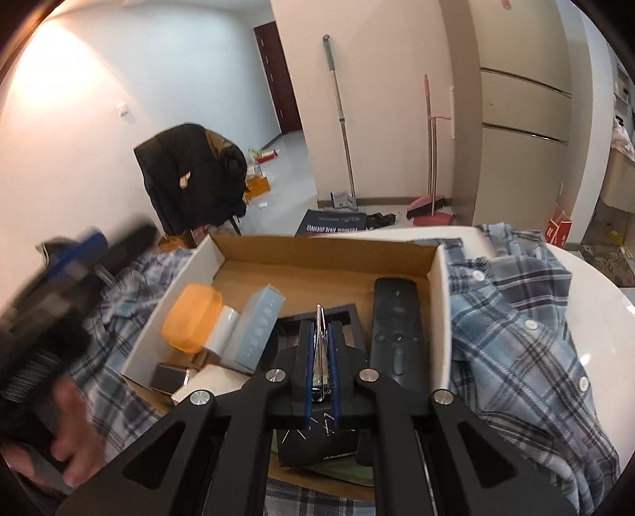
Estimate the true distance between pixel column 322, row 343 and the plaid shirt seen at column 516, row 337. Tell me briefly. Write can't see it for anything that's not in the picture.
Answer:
Roughly 15.1 centimetres.
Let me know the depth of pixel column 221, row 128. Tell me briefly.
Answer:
Maybe 236.6 centimetres.
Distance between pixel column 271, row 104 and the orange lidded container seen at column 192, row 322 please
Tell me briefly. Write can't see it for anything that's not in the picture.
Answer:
Best guess: 436.5 centimetres.
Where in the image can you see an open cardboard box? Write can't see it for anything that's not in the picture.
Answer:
column 317, row 254
